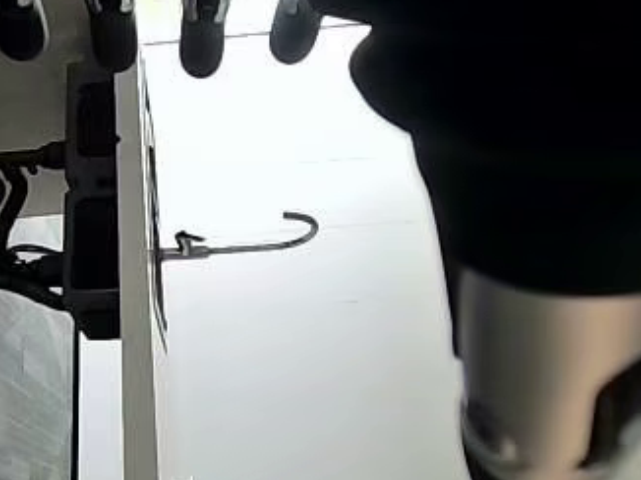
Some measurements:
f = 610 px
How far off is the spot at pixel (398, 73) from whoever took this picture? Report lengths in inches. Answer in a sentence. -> The camera is 2.7 in from the spot at pixel (398, 73).
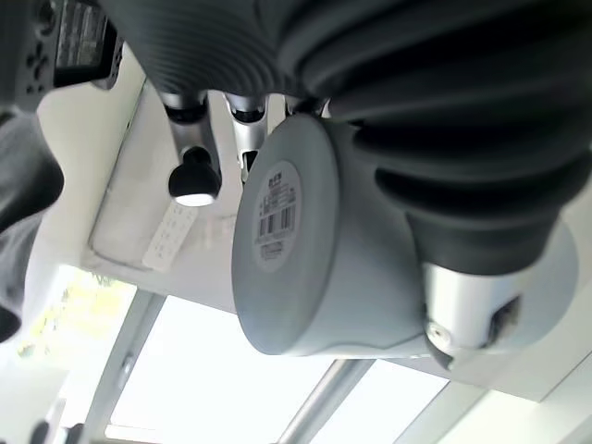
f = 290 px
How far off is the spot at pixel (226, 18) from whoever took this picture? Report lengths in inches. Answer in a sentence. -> The camera is 2.5 in from the spot at pixel (226, 18).
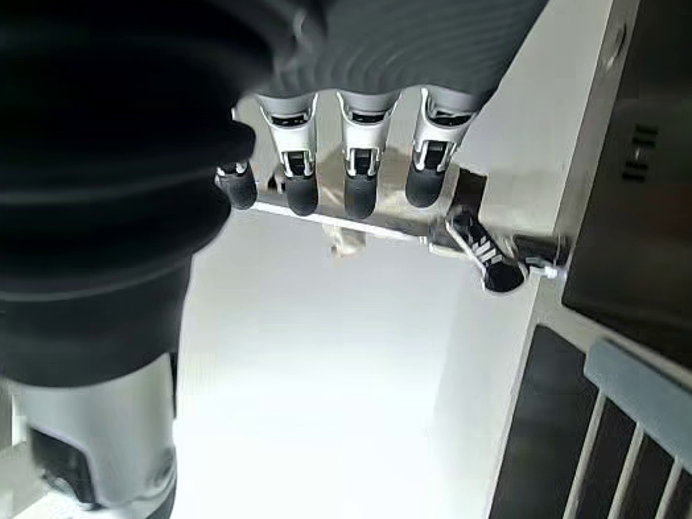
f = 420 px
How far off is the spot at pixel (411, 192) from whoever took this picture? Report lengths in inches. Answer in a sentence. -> The camera is 7.4 in from the spot at pixel (411, 192).
